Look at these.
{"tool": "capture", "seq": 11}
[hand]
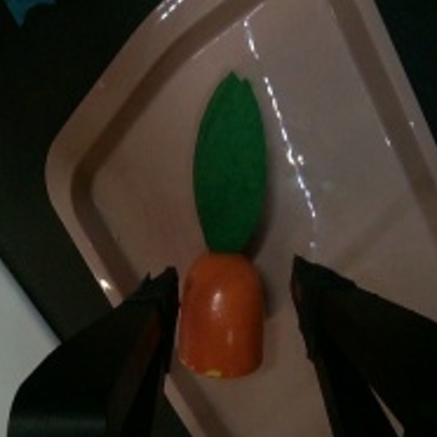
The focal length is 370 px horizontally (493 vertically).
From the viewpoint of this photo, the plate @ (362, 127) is one hundred sixty-eight millimetres away.
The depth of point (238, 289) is one hundred forty-seven millimetres.
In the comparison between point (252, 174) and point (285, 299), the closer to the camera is point (252, 174).
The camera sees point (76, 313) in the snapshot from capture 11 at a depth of one hundred eighty-four millimetres.
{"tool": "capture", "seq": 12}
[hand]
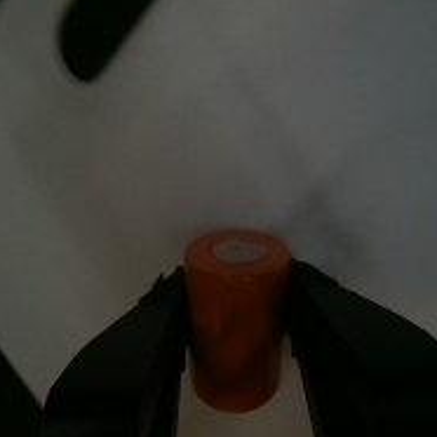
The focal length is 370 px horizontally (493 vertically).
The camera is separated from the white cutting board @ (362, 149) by one hundred forty-seven millimetres.
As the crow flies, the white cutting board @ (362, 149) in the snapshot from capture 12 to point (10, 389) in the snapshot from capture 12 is one hundred ninety-six millimetres.
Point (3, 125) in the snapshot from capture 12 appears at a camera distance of one hundred sixty-eight millimetres.
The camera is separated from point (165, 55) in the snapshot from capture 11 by one hundred fifty-nine millimetres.
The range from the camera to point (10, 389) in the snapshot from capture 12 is one hundred ninety-three millimetres.
